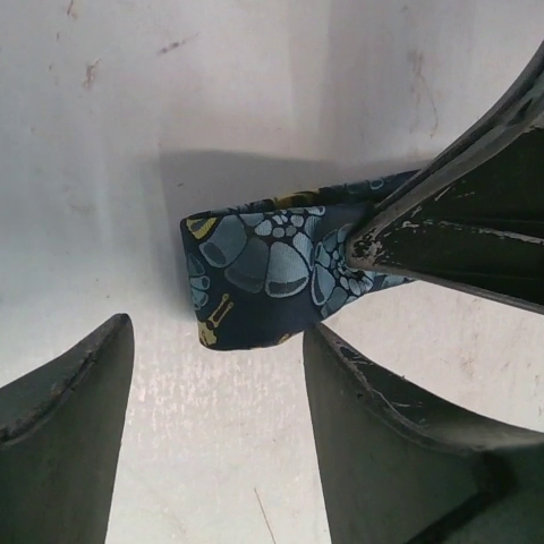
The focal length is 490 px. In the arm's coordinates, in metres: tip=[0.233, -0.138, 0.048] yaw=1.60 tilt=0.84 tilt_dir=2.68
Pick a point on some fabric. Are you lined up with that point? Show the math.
Fabric: at (273, 280)
Where the gripper would land if it went straight down: (163, 303)
Offset right in the image ≈ 0.026 m
Offset up in the image ≈ 0.012 m
Image right, in the arm's axes = (cos(yaw), sin(yaw)) = (cos(1.60), sin(1.60)) = (-0.029, 1.000)
Image up, in the arm's axes = (-sin(yaw), cos(yaw)) = (-1.000, -0.029)
Move = offset right × image right + offset up × image up = 0.026 × (-0.029, 1.000) + 0.012 × (-1.000, -0.029) = (-0.013, 0.026) m
Goal = tip + move = (0.233, -0.138) + (-0.013, 0.026) = (0.220, -0.112) m
Length of the move = √((-0.013)² + 0.026²) = 0.029 m
Lined up (within 0.02 m)? 0.029 ≥ 0.02, so no
